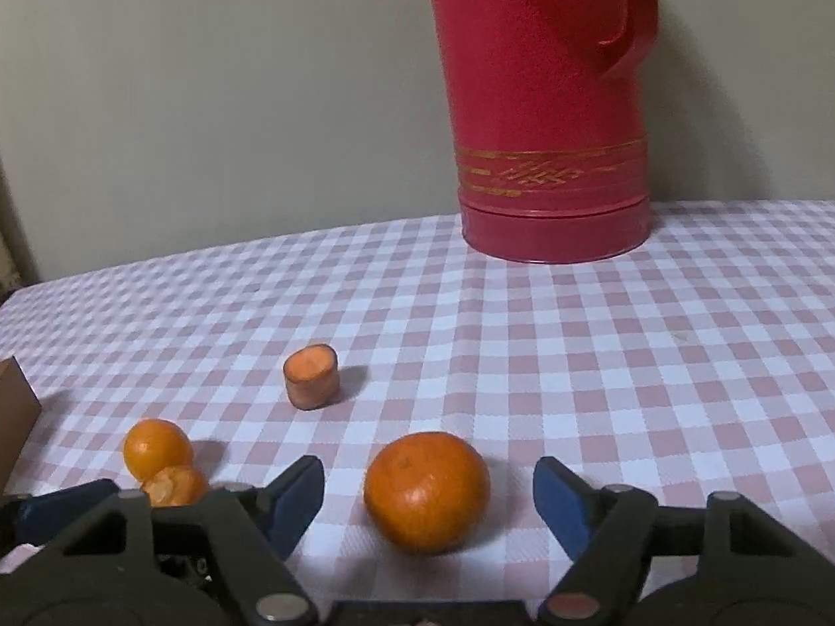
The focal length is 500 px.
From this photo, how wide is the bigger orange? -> It's about 0.039 m across.
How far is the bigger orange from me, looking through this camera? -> Approximately 0.143 m.
